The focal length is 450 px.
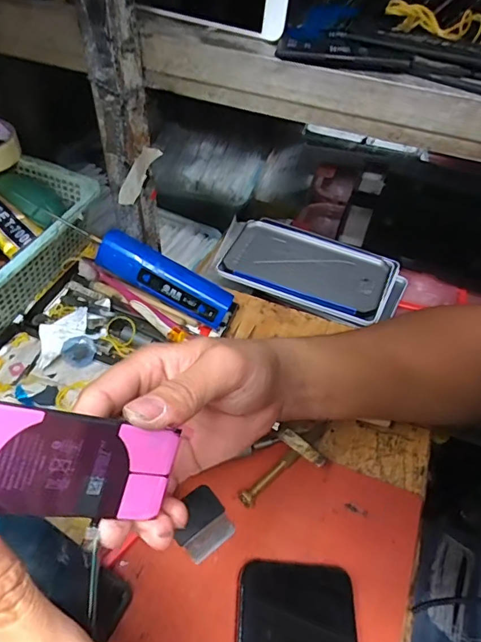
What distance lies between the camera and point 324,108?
0.321m

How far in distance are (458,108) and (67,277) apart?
0.379 meters

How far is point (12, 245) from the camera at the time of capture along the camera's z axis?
435 millimetres

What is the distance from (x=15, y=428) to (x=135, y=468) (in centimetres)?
5.7

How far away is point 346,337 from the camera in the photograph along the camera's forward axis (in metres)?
0.341

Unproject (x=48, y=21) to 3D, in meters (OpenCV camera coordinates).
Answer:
(-0.147, -0.229, 0.348)

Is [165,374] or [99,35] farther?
[99,35]

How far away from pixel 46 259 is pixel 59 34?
19.2 centimetres

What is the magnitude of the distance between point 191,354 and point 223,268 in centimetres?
25.6

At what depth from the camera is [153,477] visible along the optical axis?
0.215 m

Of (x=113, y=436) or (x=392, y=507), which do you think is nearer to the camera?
(x=113, y=436)

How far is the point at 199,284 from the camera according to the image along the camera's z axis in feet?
1.399

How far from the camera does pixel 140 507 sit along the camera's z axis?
21.3 cm

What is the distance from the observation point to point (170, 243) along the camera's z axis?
0.688 metres

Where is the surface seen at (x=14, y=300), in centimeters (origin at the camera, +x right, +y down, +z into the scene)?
(-21.0, -1.9, 42.1)

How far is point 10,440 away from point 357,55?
0.989 feet

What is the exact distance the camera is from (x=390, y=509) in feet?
1.105

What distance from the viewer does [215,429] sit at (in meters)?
0.283

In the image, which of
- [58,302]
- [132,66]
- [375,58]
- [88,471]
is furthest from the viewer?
[58,302]

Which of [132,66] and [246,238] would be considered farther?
[246,238]

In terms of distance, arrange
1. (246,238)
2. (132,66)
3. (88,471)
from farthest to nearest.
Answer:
(246,238), (132,66), (88,471)

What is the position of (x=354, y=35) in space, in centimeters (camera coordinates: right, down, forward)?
(7.7, -19.3, 30.9)

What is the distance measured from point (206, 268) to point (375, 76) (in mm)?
368
